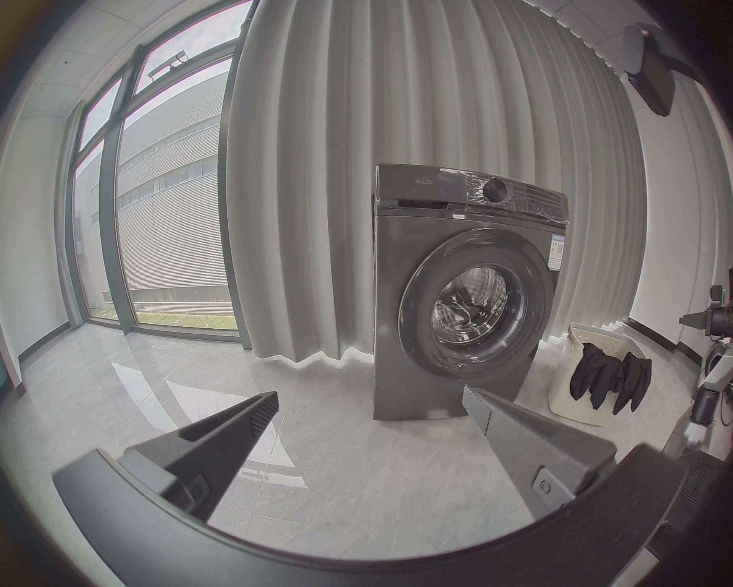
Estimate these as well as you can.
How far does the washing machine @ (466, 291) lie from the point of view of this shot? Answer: Depth: 58.0 centimeters.
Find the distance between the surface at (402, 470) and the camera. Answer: Its depth is about 49.2 centimeters.
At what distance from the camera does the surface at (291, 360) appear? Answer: Close to 104.0 centimeters.
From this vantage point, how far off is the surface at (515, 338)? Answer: The depth is 51.2 centimeters.
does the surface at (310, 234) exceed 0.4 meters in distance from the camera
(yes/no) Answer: Yes.
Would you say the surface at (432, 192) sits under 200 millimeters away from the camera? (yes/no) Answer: No.
